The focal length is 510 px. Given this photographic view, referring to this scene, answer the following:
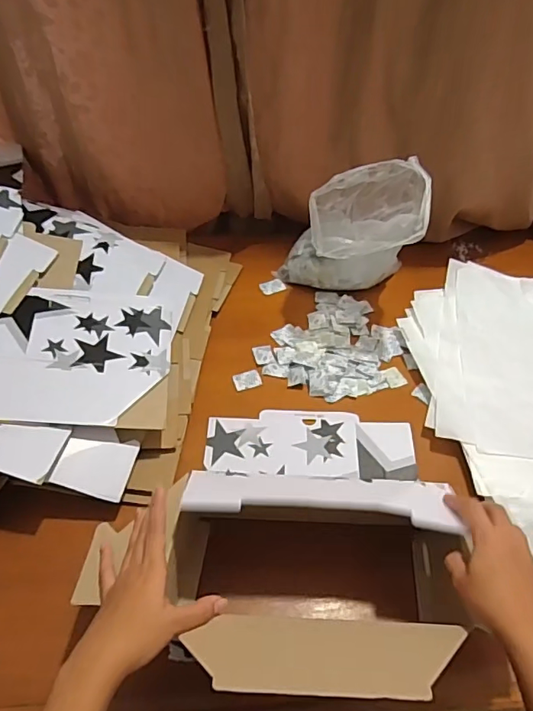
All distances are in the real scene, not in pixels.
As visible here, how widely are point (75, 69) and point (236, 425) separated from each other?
55.0 cm

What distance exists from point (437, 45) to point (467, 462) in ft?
1.820

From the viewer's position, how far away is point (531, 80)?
703 mm

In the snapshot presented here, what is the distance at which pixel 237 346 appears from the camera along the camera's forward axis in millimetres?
796

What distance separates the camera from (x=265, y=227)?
104.2cm

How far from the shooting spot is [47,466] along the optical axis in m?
0.576

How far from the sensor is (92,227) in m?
0.832

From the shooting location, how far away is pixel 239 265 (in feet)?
3.028

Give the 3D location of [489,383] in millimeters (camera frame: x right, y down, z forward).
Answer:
(325, 41, 745)

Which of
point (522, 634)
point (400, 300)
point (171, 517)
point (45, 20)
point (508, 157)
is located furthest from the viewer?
point (400, 300)

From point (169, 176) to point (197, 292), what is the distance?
204 mm

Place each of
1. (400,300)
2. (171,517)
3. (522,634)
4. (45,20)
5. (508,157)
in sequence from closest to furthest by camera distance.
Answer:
1. (522,634)
2. (171,517)
3. (45,20)
4. (508,157)
5. (400,300)

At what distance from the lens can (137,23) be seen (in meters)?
0.696

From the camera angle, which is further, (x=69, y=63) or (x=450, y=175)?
(x=450, y=175)

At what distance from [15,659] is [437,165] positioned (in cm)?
86.9

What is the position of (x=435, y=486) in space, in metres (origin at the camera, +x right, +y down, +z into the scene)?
(0.180, 0.139, 0.544)

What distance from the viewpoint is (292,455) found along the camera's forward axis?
686mm

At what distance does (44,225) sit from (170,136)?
0.242 meters

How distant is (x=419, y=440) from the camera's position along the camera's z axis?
2.300ft

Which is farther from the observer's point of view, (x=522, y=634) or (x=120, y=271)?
(x=120, y=271)

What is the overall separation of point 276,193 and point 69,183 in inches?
14.38

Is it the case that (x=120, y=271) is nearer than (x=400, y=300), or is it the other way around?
(x=120, y=271)

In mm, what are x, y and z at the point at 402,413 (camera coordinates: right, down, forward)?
(194, 83, 728)
